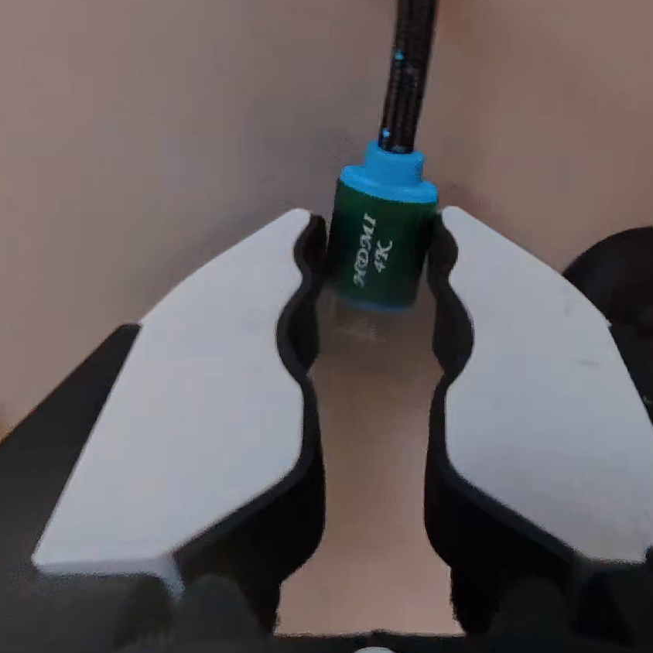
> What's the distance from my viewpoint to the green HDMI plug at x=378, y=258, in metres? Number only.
0.123
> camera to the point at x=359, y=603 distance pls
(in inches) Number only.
10.5
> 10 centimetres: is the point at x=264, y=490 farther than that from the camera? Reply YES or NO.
NO
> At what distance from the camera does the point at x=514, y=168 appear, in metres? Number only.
0.171
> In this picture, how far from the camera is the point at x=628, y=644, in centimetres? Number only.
5.8
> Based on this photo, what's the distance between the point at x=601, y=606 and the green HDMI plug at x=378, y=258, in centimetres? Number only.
7.5
